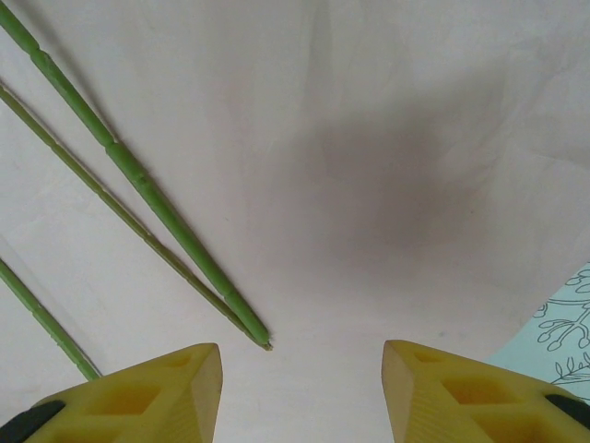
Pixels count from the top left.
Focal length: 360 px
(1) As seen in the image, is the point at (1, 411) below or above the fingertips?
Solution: below
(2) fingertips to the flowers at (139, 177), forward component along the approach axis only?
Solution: 6.5 centimetres
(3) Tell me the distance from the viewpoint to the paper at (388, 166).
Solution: 11.8 centimetres
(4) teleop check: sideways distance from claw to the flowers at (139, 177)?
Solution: left 6.2 centimetres
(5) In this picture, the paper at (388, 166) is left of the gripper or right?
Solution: right
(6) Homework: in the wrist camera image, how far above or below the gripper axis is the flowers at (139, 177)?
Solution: up 2.8 centimetres
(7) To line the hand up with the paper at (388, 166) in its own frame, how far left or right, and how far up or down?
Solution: right 2.9 centimetres / up 3.8 centimetres
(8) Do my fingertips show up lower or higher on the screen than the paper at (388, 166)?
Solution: lower
